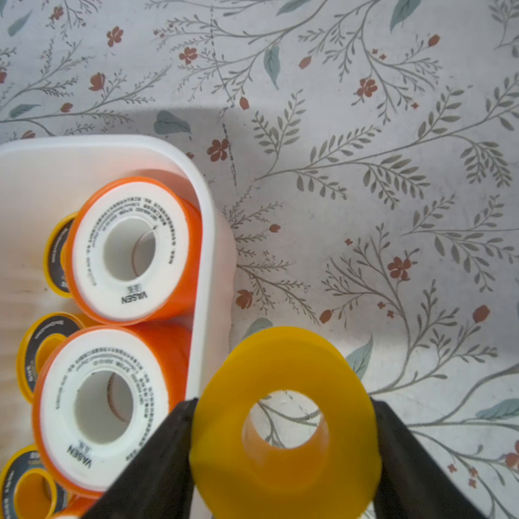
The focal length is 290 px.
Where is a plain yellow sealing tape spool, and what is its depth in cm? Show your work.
Position in the image: (257, 480)
Edge pixels: (193, 423), (376, 423)
Apparent size = 376 - 193 = 183 px
True size ~ 5.4 cm
Depth = focal length * true size / apparent size = 290 * 5.4 / 183 = 8.6 cm
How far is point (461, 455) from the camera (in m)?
0.15
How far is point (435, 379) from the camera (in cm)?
16.2
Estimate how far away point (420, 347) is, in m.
0.17
